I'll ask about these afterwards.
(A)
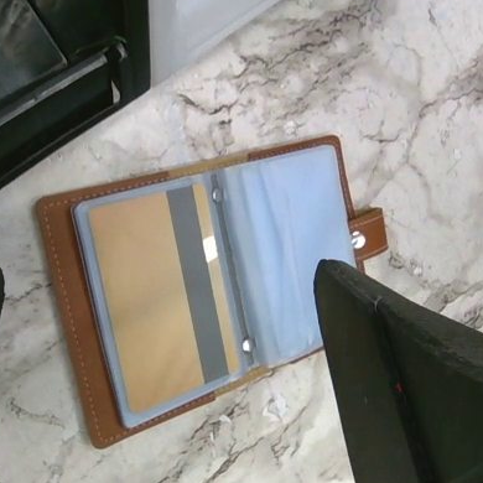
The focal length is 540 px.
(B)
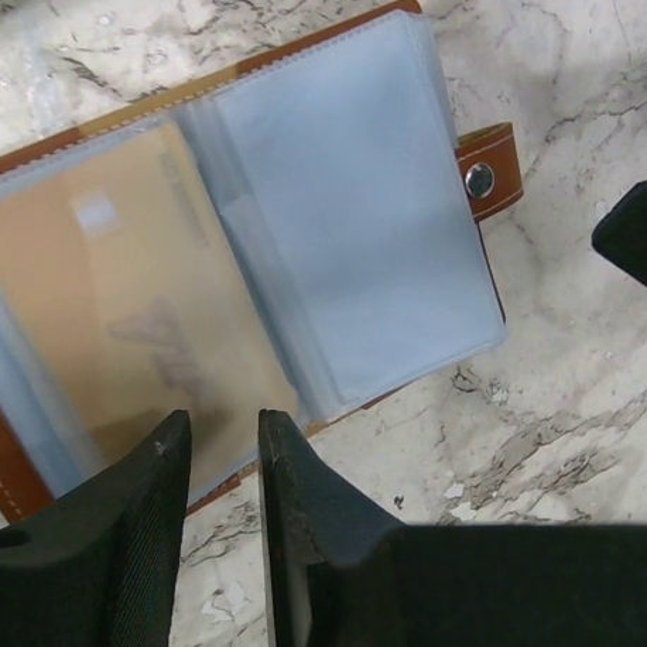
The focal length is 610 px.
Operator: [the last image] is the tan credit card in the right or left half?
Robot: left
